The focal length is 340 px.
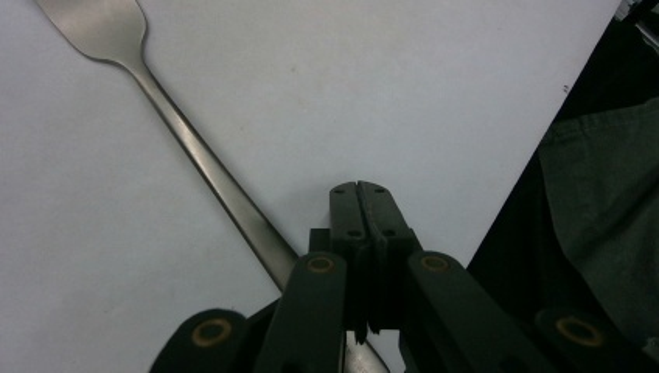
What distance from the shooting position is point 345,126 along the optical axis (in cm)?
11.3

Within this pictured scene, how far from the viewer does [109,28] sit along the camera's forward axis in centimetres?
10.1

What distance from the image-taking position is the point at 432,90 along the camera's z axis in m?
0.121

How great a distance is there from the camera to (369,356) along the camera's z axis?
0.102 metres

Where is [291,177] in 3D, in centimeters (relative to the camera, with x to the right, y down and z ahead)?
(-1.2, -0.3, 10.8)

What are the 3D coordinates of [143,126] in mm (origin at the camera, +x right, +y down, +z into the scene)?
(-56, -18, 101)

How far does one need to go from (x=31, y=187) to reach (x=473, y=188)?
138 millimetres

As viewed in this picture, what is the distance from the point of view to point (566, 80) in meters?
0.132

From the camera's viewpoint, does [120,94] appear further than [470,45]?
No

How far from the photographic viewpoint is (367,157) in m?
0.114

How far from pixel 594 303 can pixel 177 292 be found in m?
0.211

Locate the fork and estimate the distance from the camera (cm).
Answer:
[187, 140], 10.2 cm

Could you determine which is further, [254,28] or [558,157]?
[558,157]

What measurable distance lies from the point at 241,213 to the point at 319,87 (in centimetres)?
4.9

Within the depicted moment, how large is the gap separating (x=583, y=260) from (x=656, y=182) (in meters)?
0.066

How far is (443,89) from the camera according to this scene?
0.122 m

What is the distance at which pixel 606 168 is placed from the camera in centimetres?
19.8

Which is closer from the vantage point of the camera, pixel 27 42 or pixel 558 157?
pixel 27 42
